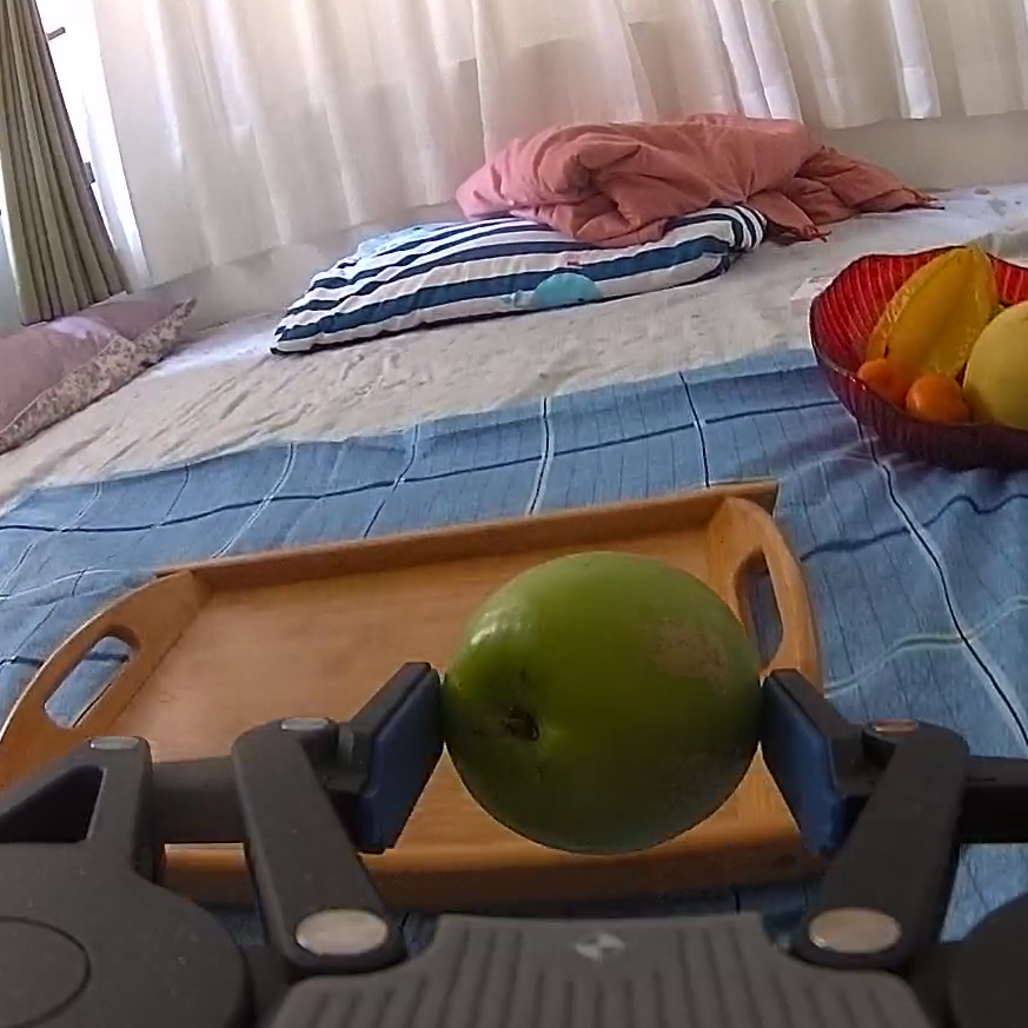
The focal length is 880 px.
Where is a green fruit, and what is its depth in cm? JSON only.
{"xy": [602, 694], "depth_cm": 11.7}
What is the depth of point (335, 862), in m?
0.067
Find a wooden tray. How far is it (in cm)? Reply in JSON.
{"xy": [249, 641], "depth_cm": 44.1}
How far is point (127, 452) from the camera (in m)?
0.947
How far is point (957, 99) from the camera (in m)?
1.578
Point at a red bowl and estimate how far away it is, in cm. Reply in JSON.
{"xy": [857, 294], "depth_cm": 59.6}
